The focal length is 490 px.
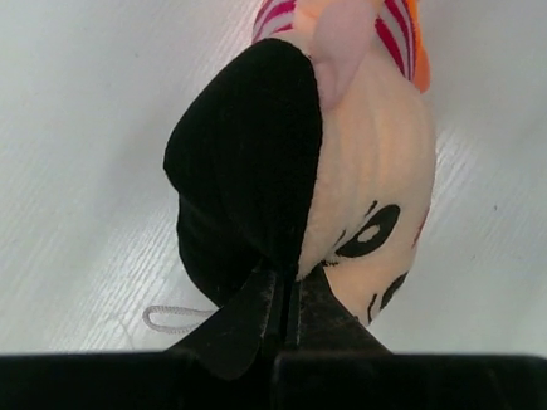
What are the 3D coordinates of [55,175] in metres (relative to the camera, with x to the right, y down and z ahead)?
(-0.106, -0.014, 0.250)

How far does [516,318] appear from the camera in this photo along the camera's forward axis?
267 millimetres

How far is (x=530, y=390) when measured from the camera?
3.1cm

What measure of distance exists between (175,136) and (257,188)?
0.036m

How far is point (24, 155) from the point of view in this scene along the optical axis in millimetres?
249

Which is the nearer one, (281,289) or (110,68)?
(281,289)

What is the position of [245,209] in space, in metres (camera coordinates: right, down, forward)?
(-0.007, 0.001, 0.121)

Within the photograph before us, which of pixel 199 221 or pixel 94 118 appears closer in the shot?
pixel 199 221

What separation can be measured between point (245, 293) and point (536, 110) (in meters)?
0.231

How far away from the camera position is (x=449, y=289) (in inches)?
10.40

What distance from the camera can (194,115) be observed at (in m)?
0.138

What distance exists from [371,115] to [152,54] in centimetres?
16.0

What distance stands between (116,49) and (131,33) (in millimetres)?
11

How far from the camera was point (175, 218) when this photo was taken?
0.254 metres

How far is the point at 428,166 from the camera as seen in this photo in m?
0.140

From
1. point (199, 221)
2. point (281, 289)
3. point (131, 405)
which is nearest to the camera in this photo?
point (131, 405)

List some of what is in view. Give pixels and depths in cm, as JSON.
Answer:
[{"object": "doll", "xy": [350, 167], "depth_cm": 11.9}]

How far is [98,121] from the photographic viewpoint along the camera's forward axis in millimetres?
251
